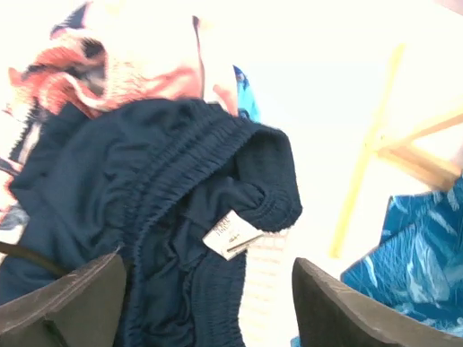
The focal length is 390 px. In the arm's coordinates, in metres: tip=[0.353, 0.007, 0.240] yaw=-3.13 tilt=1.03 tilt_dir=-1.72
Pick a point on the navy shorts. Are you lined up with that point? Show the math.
Navy shorts: pixel (173, 179)
Where the gripper would land if lowered vertically: (166, 263)
Error right in the image ~ 0.002 m
Error up in the image ~ 0.054 m
Image right, in the arm's axes = (cos(yaw), sin(yaw)) = (cos(-3.13), sin(-3.13)) = (-1.000, -0.012)
Image up, in the arm's axes = (-sin(yaw), cos(yaw)) = (0.012, -1.000)
Move = error right * image right + error up * image up = 0.002 * (-1.000, -0.012) + 0.054 * (0.012, -1.000) = (-0.001, -0.054) m
Goal = tip + move = (0.353, 0.007) + (-0.001, -0.054) = (0.352, -0.047) m
Distance to move = sqrt((-0.001)**2 + (-0.054)**2) = 0.054 m
Lined up (within 0.02 m)? 0.054 >= 0.02, so no
